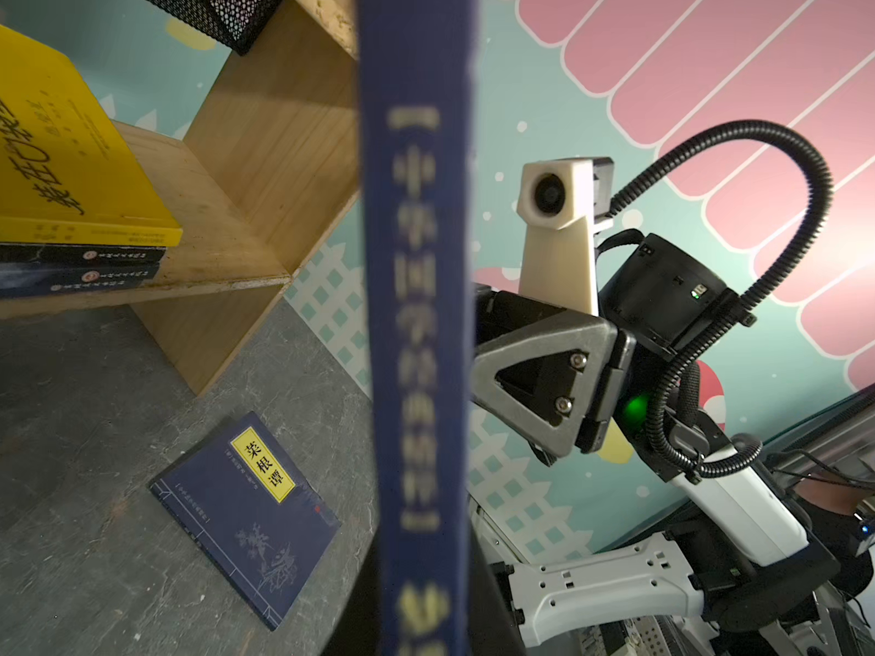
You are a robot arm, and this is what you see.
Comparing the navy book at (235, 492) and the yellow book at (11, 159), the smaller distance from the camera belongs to the yellow book.
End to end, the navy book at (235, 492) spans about 0.187 m.
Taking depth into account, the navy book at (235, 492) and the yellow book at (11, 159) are 0.355 m apart.
